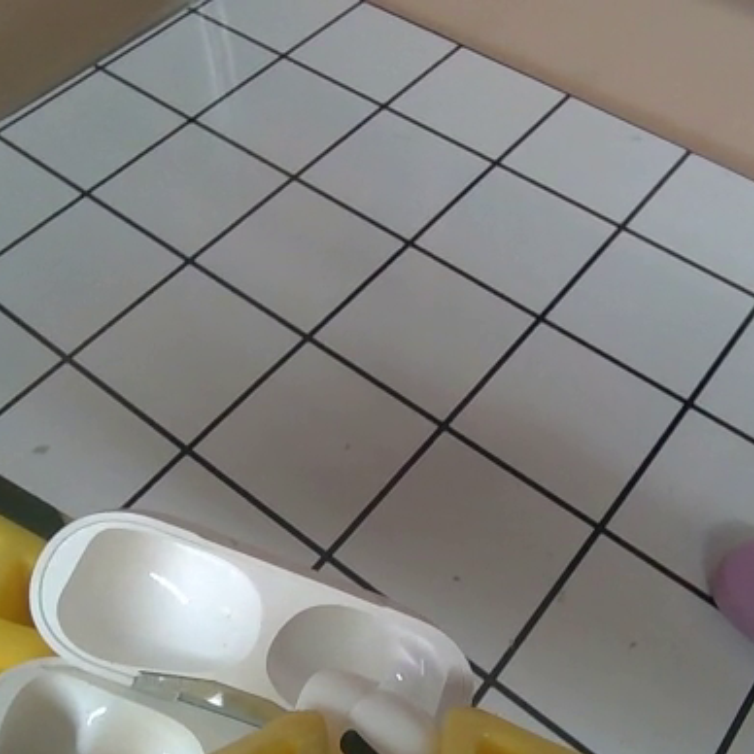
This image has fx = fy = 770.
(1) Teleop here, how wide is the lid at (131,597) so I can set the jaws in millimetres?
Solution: 29 millimetres
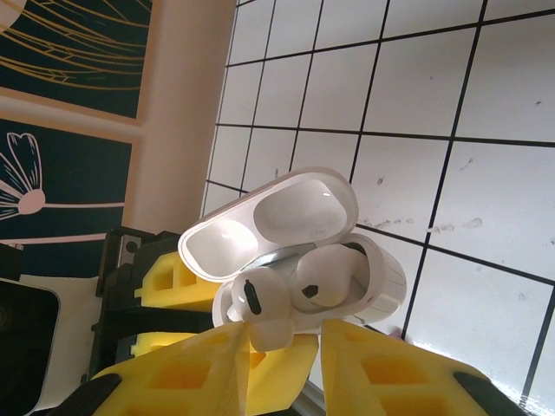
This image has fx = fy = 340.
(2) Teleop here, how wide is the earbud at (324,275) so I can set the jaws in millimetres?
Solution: 25 millimetres
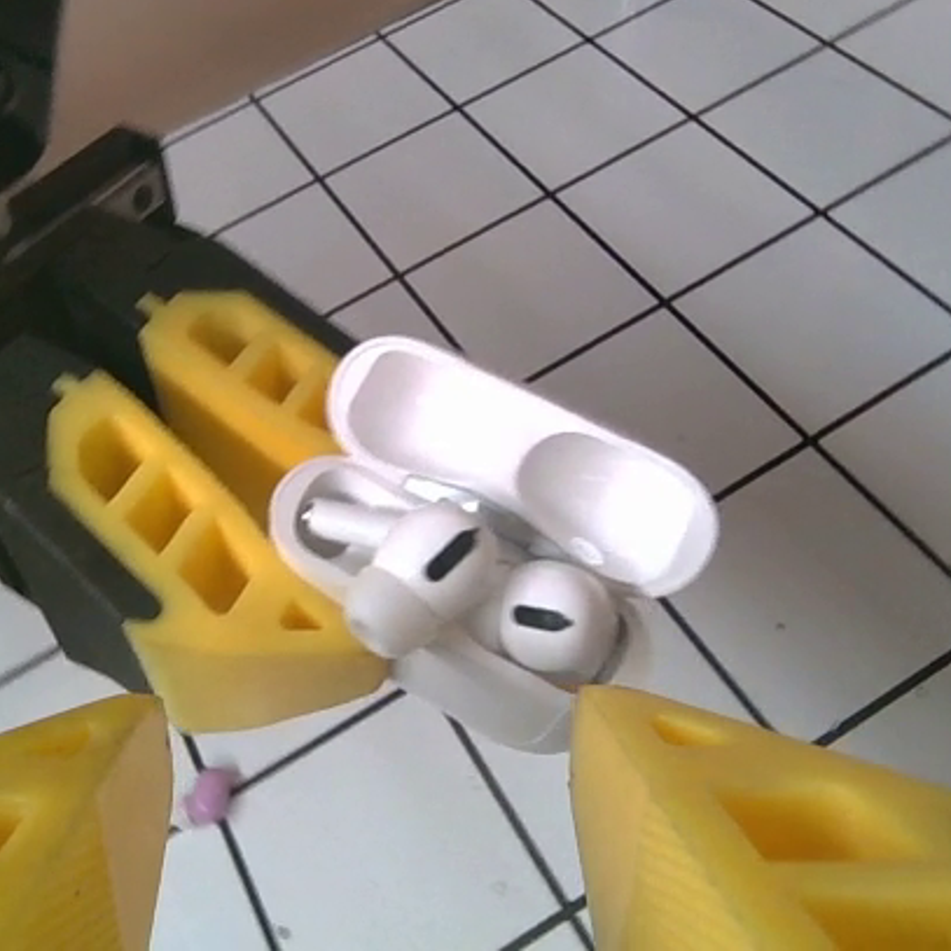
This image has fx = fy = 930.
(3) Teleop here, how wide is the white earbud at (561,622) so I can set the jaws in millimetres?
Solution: 16 millimetres
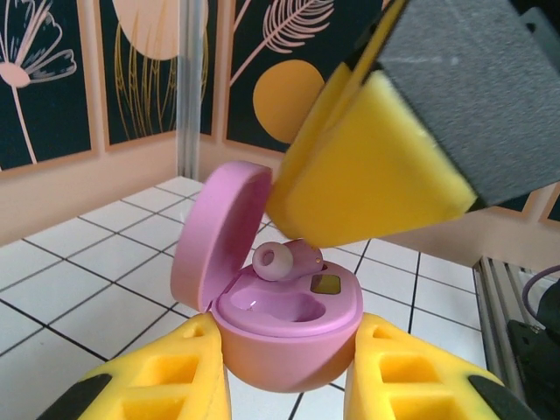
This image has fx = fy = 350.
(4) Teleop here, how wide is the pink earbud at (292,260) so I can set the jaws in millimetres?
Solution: 11 millimetres
